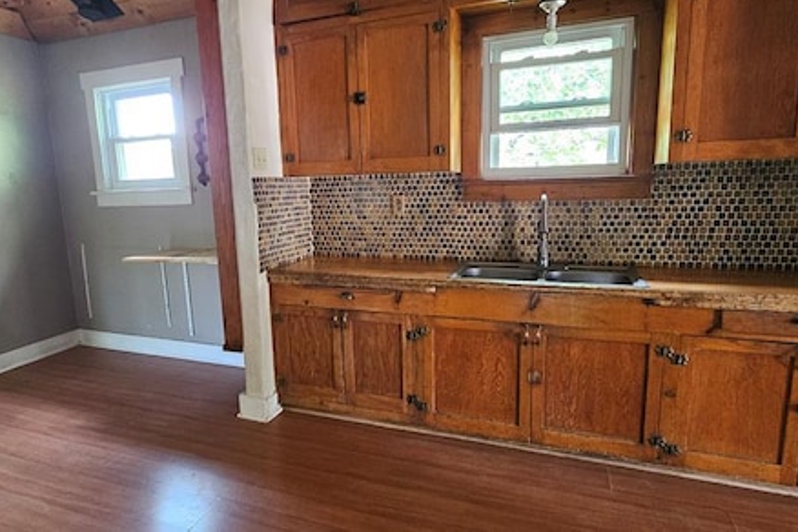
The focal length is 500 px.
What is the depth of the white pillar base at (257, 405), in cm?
276.4
